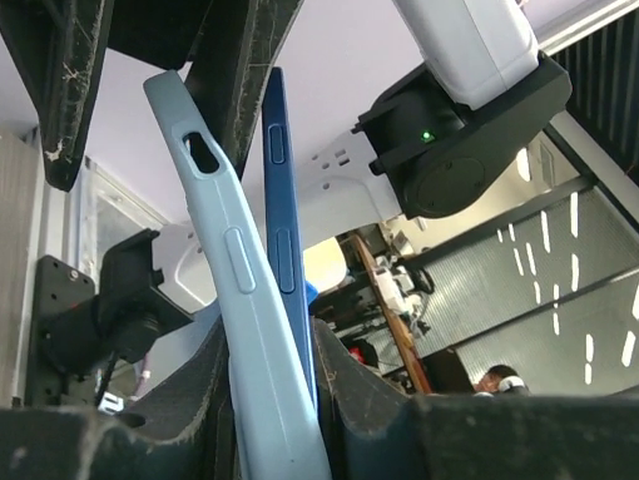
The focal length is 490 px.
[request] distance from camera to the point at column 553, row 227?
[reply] Around 428.2 cm
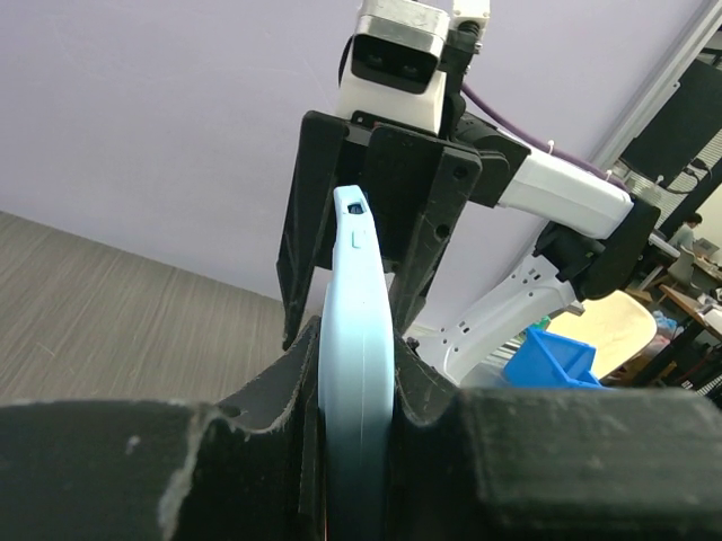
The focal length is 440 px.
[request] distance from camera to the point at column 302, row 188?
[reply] Around 22.9 cm
